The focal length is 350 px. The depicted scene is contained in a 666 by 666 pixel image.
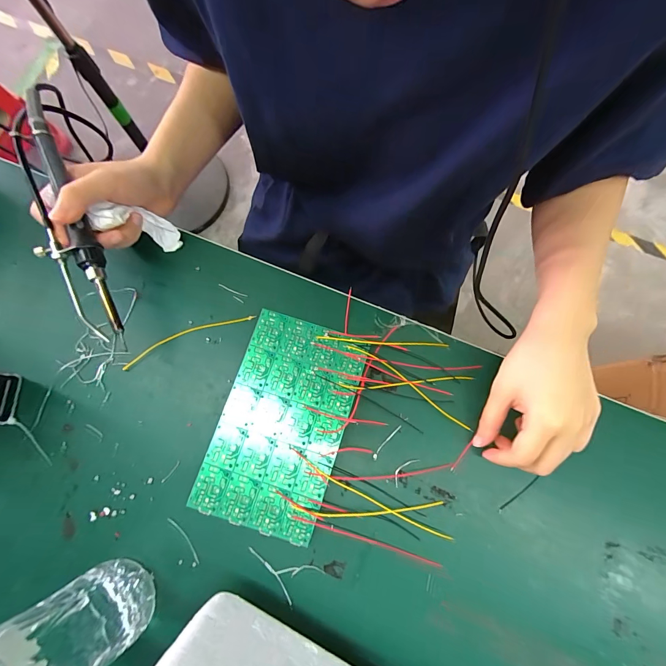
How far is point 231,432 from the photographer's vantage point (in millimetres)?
288

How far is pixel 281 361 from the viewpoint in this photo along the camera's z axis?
304 millimetres

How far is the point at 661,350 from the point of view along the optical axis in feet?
3.437

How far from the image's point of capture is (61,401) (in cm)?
31.0

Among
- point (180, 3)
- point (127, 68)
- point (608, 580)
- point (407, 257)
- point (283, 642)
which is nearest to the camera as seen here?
point (283, 642)

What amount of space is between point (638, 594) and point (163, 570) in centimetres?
38.4

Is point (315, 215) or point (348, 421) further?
point (315, 215)

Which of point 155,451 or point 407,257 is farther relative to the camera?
point 407,257

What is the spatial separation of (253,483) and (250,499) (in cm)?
1.2

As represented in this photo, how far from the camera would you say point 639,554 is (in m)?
0.266

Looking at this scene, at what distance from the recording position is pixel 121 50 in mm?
1397

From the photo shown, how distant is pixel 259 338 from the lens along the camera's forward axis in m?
0.310

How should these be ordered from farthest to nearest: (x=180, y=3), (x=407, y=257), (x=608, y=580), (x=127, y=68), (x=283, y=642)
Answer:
(x=127, y=68) > (x=407, y=257) > (x=180, y=3) > (x=608, y=580) > (x=283, y=642)

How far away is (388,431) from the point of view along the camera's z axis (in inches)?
11.72

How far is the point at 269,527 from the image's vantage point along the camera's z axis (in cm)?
26.6

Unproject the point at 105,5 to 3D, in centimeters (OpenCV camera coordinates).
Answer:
(-81.8, -117.4, 136.1)

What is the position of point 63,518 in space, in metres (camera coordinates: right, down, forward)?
(-0.224, 0.156, 0.284)

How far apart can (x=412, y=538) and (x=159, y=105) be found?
68.04 inches

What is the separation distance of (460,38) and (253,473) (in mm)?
331

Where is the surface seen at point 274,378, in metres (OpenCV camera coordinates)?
(-0.051, 0.042, 0.301)

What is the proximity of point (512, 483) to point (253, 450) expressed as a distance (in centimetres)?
22.2

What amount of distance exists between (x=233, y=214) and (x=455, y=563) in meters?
1.239

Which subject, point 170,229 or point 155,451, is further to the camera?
point 170,229
